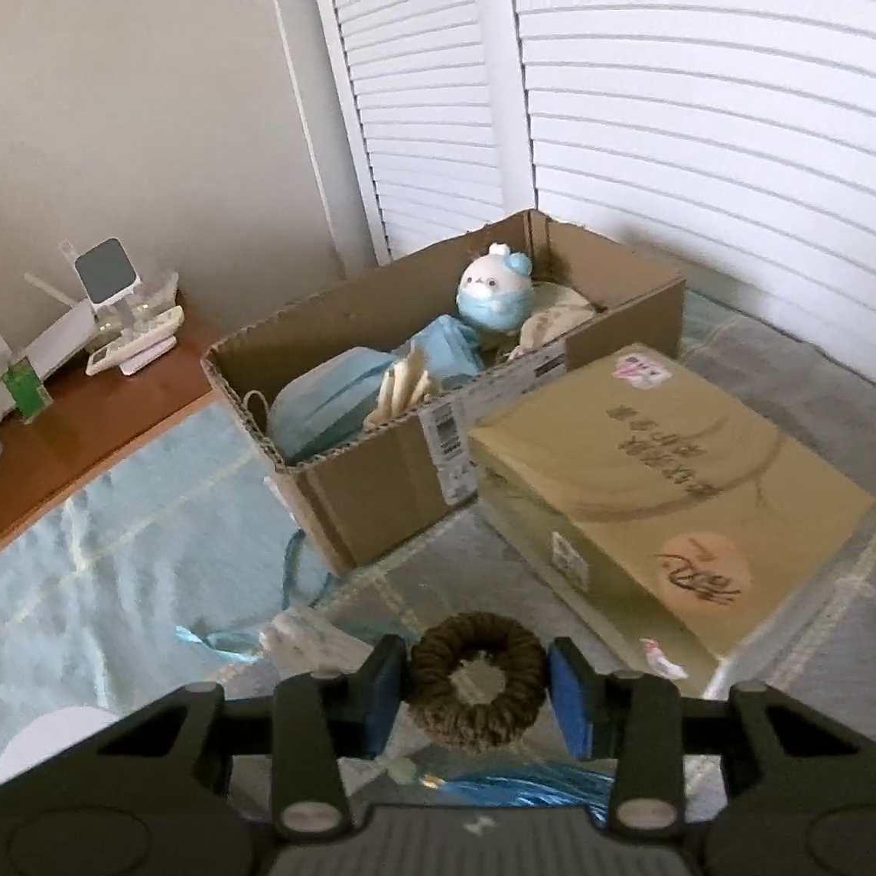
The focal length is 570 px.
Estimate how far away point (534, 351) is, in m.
0.235
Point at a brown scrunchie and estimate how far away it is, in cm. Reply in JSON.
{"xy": [466, 727], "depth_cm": 12.9}
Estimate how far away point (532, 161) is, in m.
0.449
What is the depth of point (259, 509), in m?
0.289
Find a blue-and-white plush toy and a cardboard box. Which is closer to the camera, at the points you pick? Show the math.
Blue-and-white plush toy: pixel (495, 284), depth ≈ 30.8 cm
Cardboard box: pixel (661, 506), depth ≈ 17.8 cm
Compare the depths: 17.8 < 30.8
Closer to the camera: cardboard box
